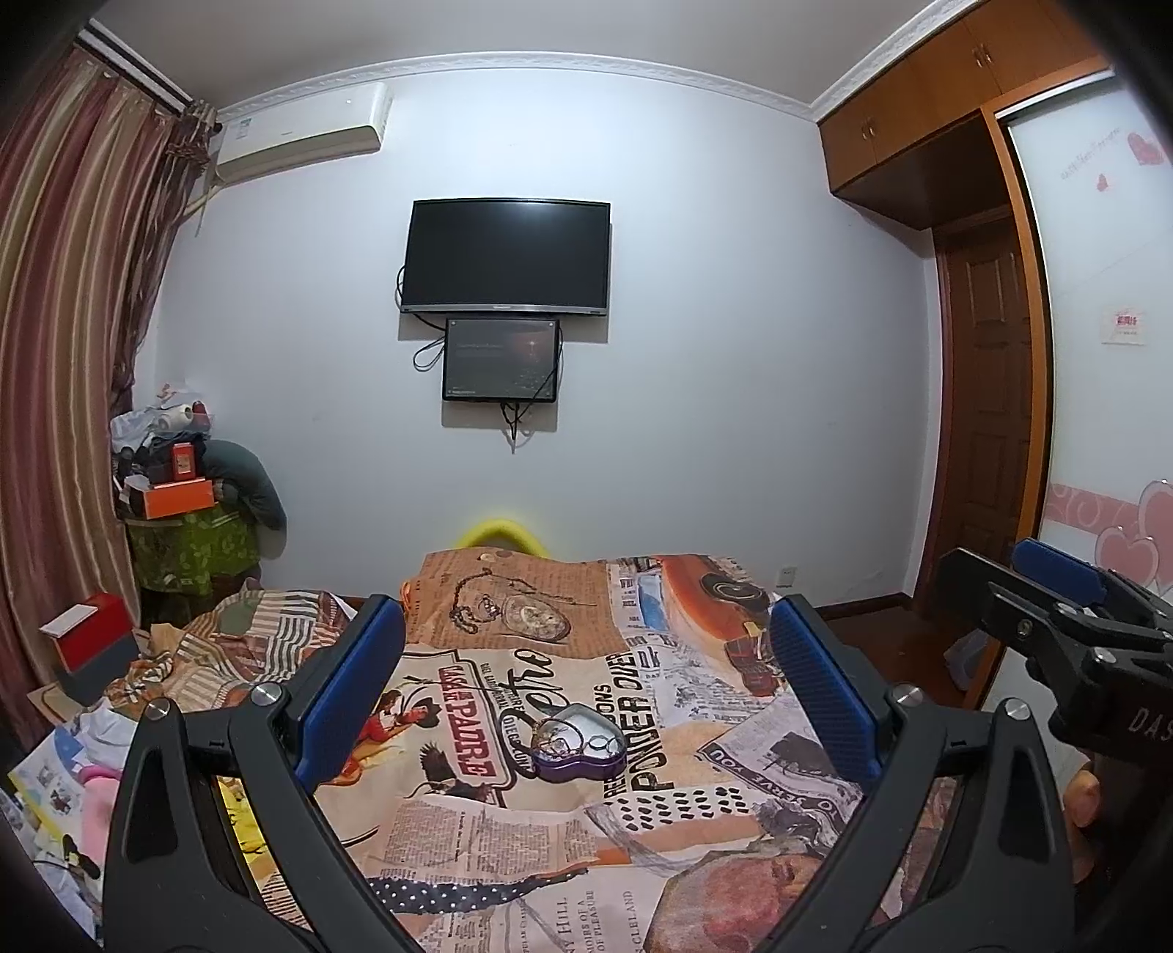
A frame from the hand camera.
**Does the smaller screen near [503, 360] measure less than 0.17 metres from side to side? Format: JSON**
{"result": false}

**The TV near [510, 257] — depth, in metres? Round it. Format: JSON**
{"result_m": 1.44}

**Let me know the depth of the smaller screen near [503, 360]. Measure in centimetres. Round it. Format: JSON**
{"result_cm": 148}

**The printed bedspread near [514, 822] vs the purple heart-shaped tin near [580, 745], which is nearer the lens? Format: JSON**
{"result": "printed bedspread"}

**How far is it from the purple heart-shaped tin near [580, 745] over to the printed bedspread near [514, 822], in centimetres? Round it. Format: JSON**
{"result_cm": 12}

